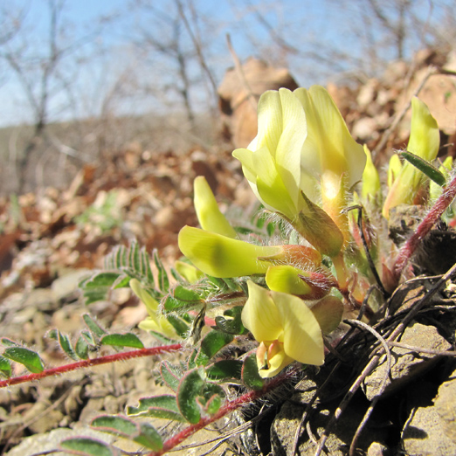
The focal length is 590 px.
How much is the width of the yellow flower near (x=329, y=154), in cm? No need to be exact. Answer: 1 cm
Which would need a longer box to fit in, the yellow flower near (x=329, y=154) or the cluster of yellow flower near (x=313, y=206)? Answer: the cluster of yellow flower
